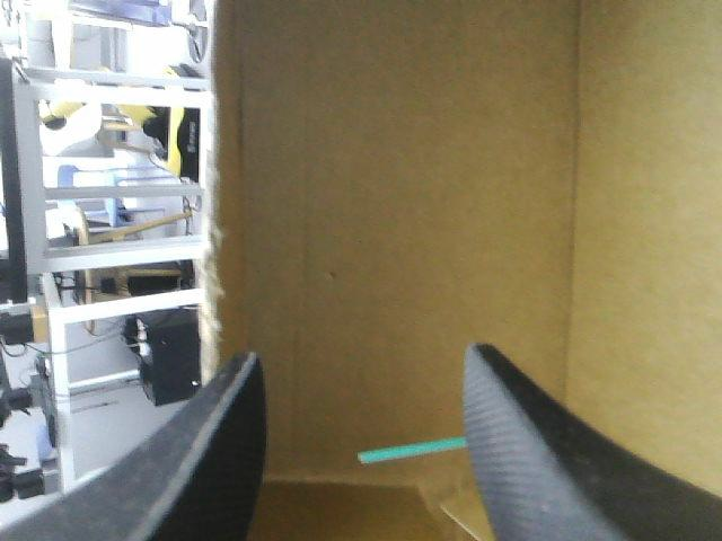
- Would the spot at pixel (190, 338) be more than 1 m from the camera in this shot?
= Yes
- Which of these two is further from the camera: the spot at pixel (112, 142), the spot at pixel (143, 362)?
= spot at pixel (112, 142)
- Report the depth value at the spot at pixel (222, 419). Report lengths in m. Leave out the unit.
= 0.09
